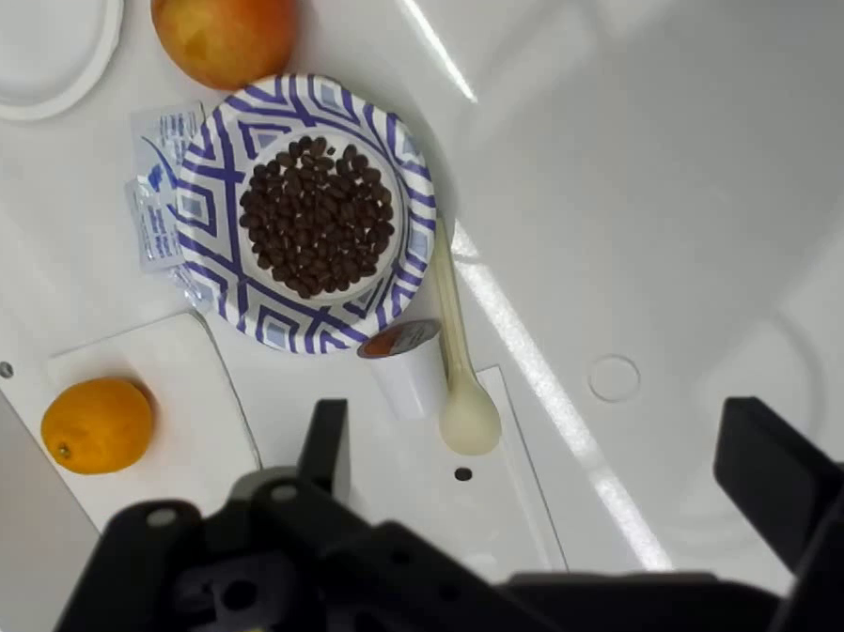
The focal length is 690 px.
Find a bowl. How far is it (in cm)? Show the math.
Location: (290, 106)
Endpoints: (187, 149), (421, 281)
Apparent size = sqrt((421 - 187)^2 + (281 - 149)^2) = 269 px
Real size ≈ 15.3 cm
Depth = focal length * real size / apparent size = 690 * 15.3 / 269 = 39.2 cm
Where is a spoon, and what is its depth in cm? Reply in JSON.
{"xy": [470, 421], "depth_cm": 41.0}
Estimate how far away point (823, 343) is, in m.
0.360
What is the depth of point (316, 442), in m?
0.136
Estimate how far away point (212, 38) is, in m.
0.349
